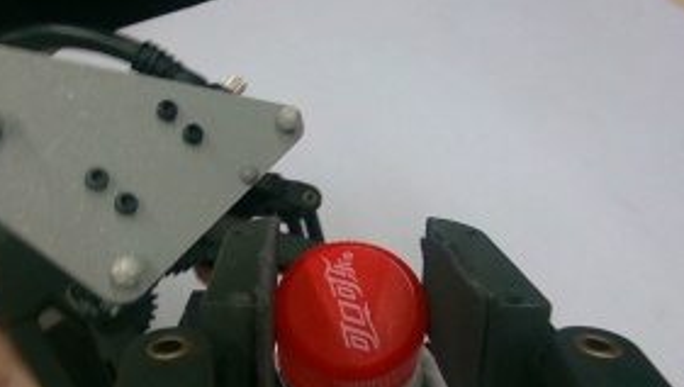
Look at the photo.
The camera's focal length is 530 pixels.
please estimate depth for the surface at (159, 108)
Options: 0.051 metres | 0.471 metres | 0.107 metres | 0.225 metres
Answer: 0.107 metres
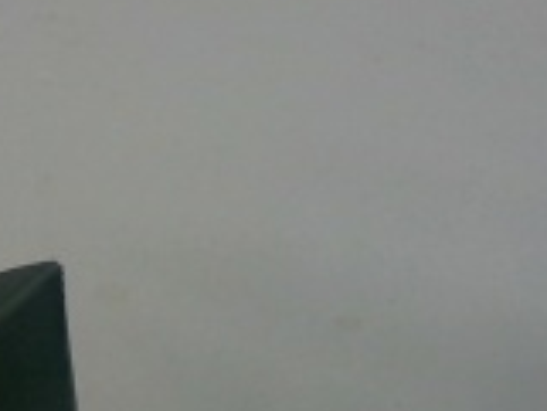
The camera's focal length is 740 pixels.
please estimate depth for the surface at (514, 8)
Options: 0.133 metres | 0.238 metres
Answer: 0.238 metres
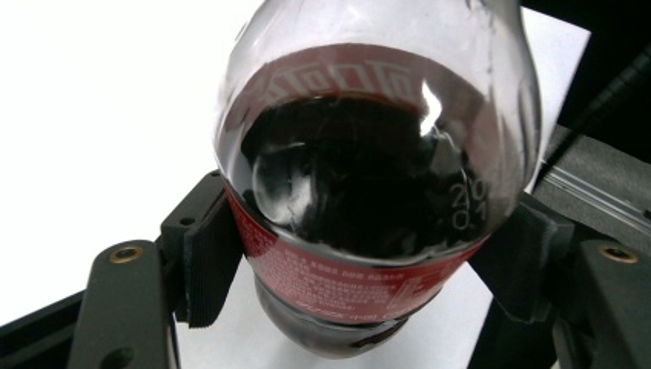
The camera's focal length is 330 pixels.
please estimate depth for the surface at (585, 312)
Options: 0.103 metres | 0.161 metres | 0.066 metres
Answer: 0.066 metres
